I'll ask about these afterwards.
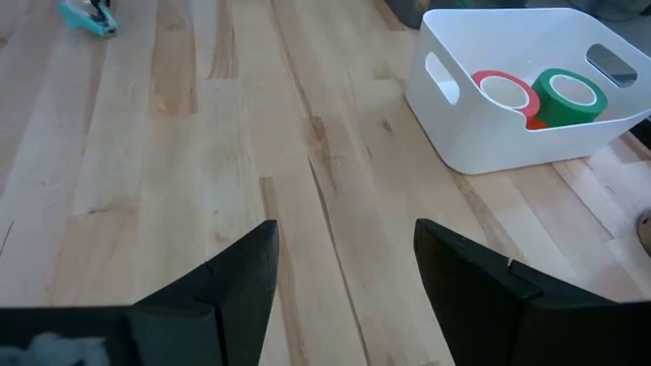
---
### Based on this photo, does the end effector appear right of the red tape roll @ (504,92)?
nope

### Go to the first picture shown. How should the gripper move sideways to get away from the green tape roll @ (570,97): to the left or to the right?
left

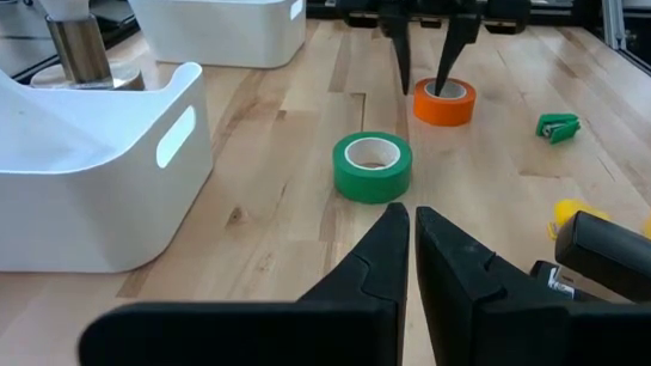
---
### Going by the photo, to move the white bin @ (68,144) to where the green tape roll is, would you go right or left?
right

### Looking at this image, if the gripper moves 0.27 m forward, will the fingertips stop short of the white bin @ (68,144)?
nope

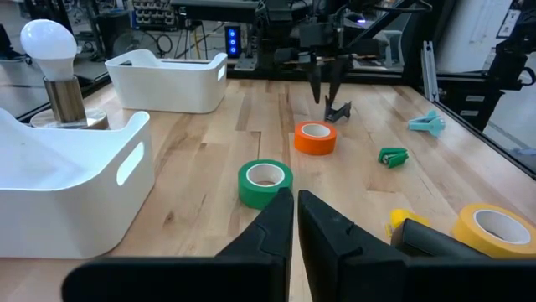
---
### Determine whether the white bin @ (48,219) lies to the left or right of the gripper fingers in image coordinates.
left

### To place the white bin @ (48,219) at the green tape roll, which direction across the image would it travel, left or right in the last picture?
right

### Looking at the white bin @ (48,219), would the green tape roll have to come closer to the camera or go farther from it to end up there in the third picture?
closer

